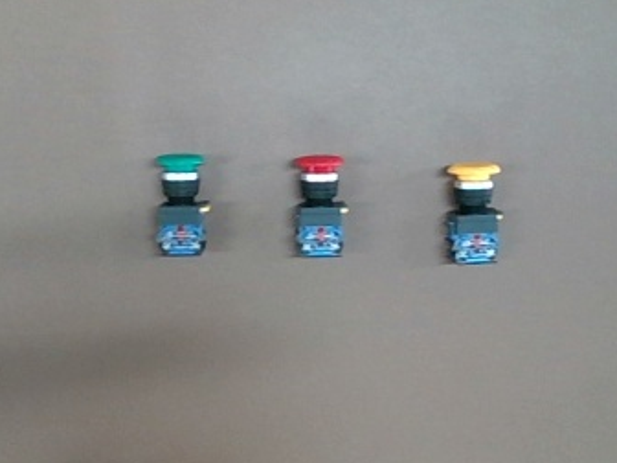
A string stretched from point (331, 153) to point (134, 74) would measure 17 cm.
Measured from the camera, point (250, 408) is 59 cm away.
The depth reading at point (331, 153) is 57 cm.
